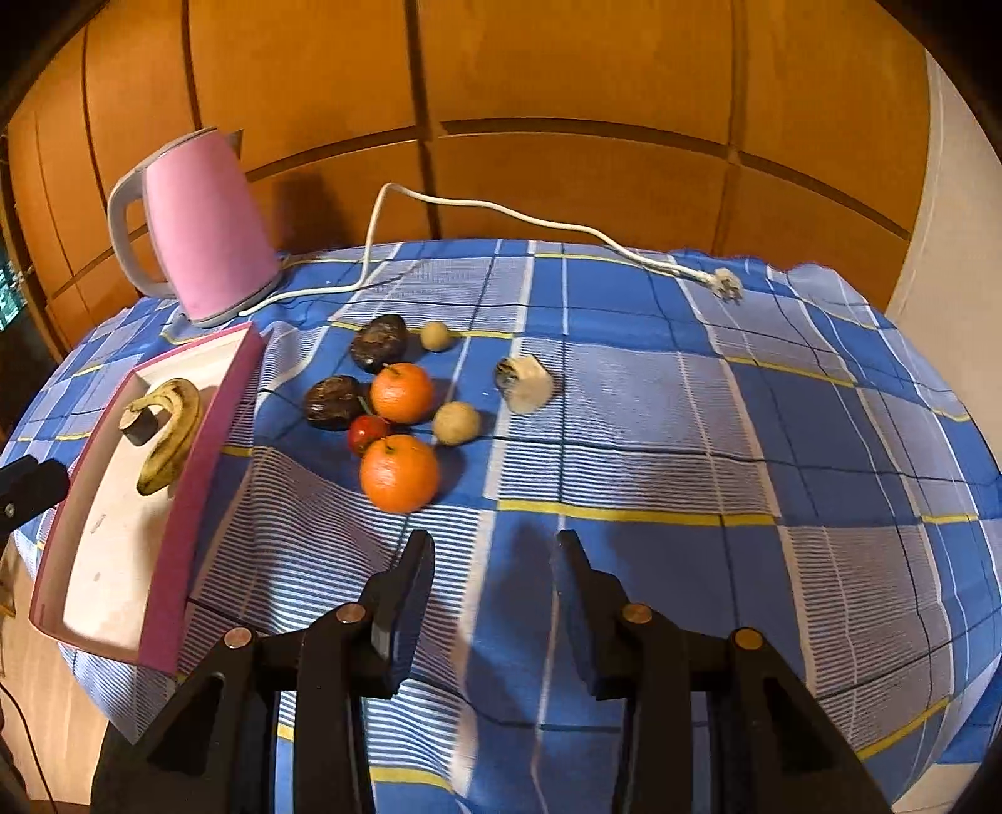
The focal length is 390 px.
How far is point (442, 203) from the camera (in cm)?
36.3
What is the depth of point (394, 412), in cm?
22.4
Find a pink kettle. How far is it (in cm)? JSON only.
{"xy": [217, 258], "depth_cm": 31.4}
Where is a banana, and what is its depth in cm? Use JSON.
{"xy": [179, 397], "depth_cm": 22.4}
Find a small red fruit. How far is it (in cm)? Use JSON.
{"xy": [367, 427], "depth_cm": 21.0}
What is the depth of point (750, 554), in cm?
16.4
